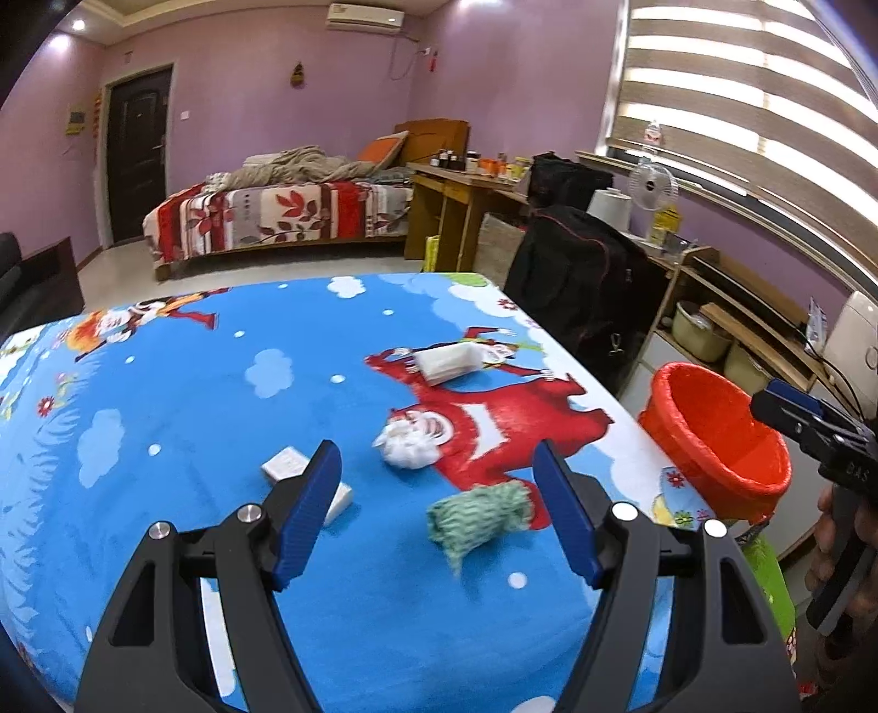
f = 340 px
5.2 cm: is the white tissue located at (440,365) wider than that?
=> nope
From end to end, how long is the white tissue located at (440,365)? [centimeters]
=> 7.0
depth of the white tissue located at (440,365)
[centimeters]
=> 35.4
